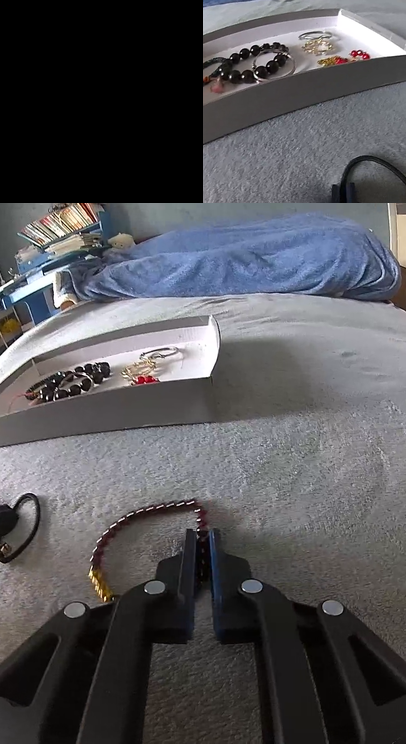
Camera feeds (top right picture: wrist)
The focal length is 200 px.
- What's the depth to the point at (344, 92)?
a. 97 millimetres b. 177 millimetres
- b
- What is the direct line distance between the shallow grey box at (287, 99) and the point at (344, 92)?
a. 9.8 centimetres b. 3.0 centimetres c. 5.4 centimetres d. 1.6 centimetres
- c
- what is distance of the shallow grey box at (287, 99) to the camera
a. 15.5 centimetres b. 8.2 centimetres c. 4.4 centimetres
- a
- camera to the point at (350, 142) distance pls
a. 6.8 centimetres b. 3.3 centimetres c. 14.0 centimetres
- c
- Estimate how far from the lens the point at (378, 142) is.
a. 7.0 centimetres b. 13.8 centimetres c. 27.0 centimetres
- b
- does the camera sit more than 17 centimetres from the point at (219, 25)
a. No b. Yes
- b
